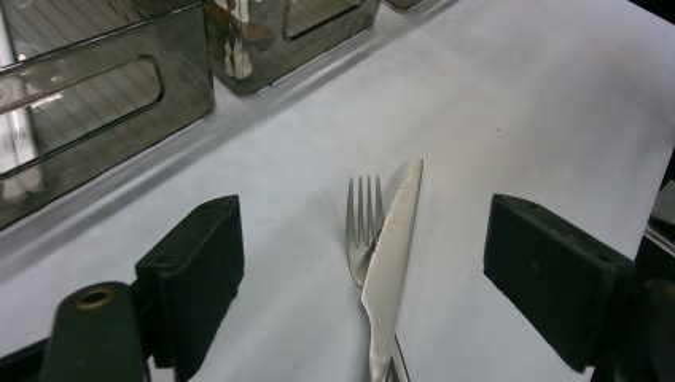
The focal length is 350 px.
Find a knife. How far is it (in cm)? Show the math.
Position in the image: (386, 277)
Endpoints: (370, 265), (404, 271)
Size in the image = sqrt((404 - 370)**2 + (271 - 265)**2) = 35 px
Actual size ~ 2.0 cm
Distance from the camera = focal length * actual size / size in the image = 350 * 2.0 / 35 = 20.0 cm
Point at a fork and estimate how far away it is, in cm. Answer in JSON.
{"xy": [362, 229], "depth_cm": 20.1}
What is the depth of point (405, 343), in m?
0.18
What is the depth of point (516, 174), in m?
0.25
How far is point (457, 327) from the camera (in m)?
0.18
